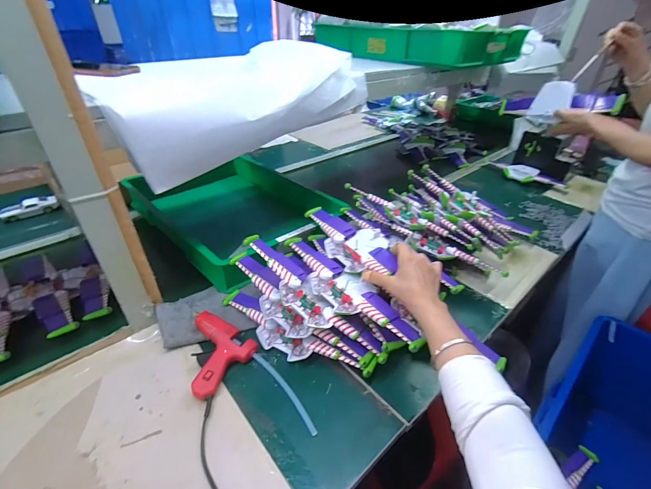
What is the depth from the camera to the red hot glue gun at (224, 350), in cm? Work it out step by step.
Edges: (205, 311), (205, 400)
Real size across the line of sight ≈ 14.2 cm
Size in the image = 400 − 311 = 89 px
Focal length ≈ 320 px
Depth = focal length × real size / size in the image = 320 × 14.2 / 89 = 51.1 cm
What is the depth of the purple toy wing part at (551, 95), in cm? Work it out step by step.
Edges: (499, 114), (625, 96)
Real size across the line of sight ≈ 33.4 cm
Size in the image = √((625 − 499)² + (114 − 96)²) = 127 px
Depth = focal length × real size / size in the image = 320 × 33.4 / 127 = 84.2 cm
